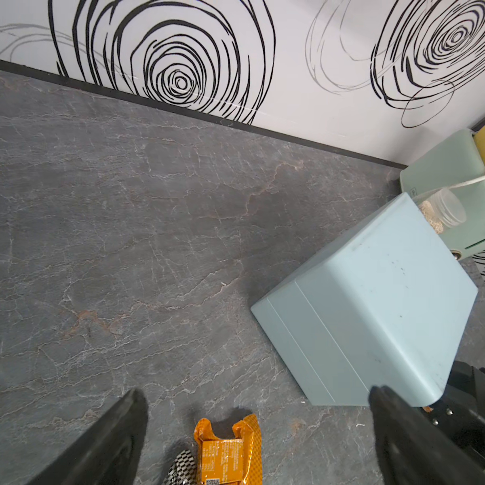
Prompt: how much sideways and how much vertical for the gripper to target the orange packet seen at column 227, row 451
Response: 2.9 centimetres to the left, 19.1 centimetres down

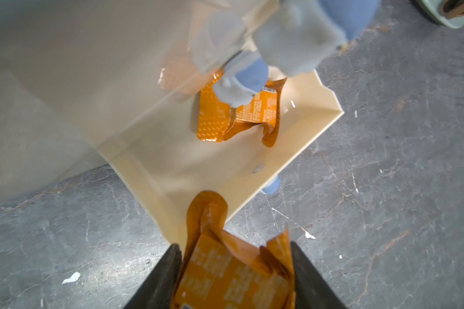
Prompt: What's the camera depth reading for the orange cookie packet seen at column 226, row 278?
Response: 7.3 centimetres

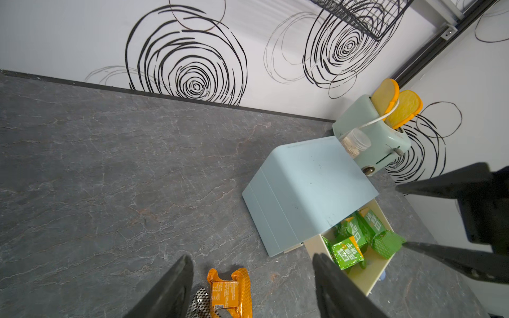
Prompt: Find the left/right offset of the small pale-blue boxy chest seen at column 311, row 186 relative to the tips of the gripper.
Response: 8.5 centimetres to the right

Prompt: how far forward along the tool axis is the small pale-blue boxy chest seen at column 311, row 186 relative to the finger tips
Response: 15.1 centimetres

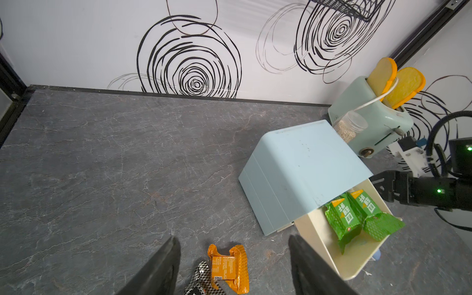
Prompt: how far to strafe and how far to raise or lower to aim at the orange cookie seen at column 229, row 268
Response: 0.9 centimetres to the left, 21.1 centimetres down

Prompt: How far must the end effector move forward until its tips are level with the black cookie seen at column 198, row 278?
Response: 8.9 centimetres

